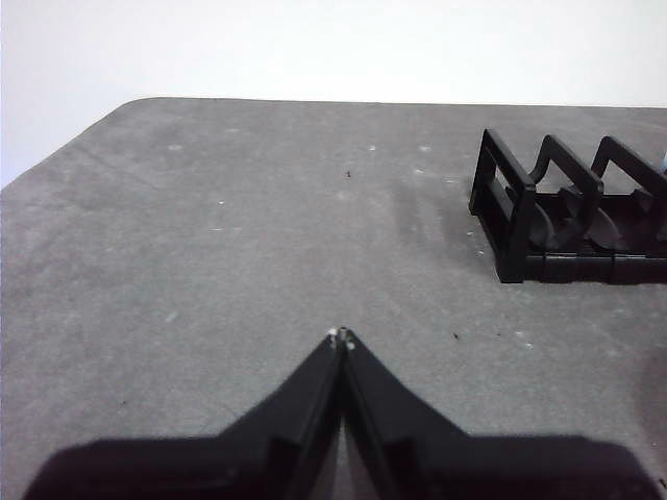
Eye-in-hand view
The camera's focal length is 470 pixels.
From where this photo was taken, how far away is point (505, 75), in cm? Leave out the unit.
72.6
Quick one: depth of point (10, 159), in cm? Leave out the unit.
77.9
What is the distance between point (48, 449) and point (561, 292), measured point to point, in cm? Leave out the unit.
32.9
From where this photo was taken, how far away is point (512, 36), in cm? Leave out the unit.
69.7
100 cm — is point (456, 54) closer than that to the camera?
Yes
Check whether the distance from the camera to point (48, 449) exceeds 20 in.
No
